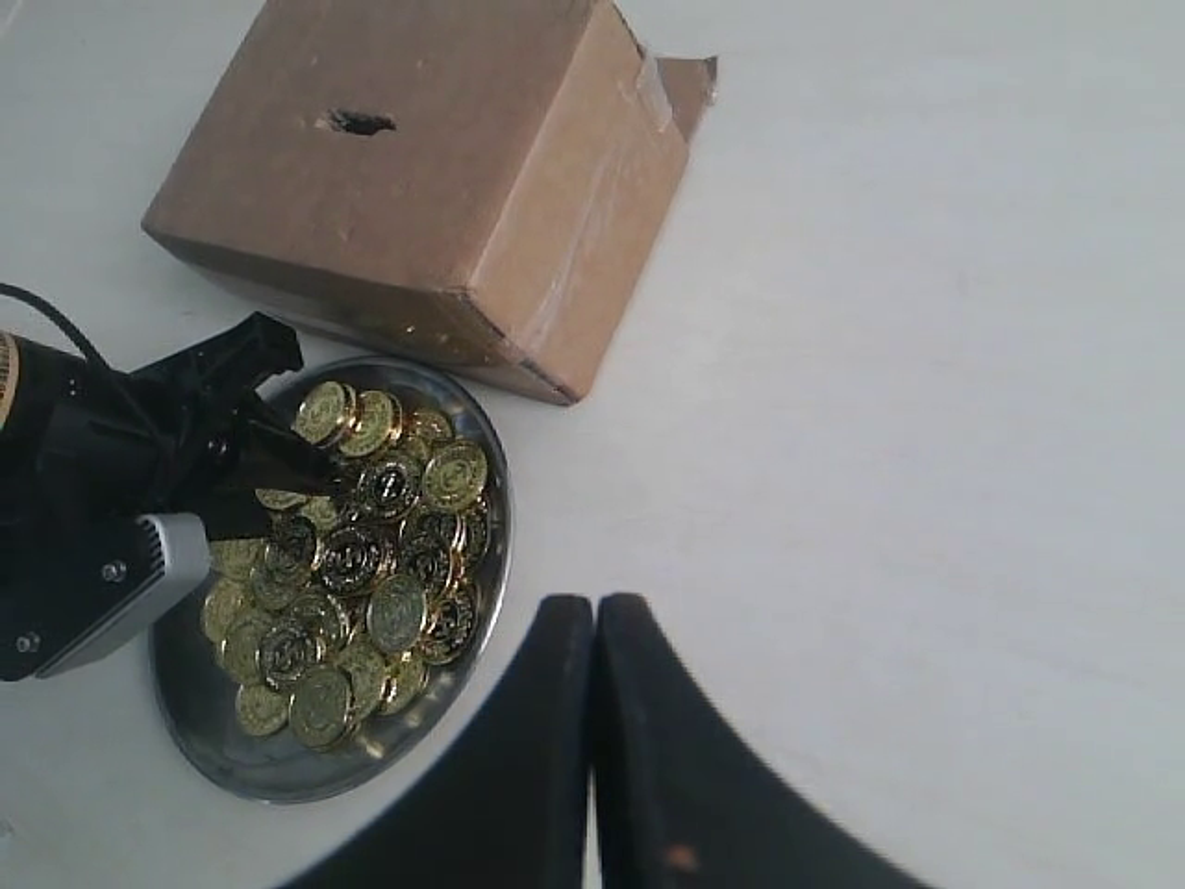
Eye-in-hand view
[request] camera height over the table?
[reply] 0.345 m.
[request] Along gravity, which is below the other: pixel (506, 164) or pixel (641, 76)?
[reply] Pixel (641, 76).
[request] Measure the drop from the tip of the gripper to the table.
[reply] 0.233 m.
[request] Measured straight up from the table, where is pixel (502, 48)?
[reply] 0.110 m.
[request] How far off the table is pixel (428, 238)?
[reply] 0.111 m.
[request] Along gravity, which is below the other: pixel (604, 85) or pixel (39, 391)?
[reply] Pixel (604, 85).
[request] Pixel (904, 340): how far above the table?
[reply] 0.000 m.
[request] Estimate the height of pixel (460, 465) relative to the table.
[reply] 0.019 m.
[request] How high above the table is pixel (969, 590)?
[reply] 0.000 m.
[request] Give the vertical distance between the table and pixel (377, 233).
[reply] 0.110 m.
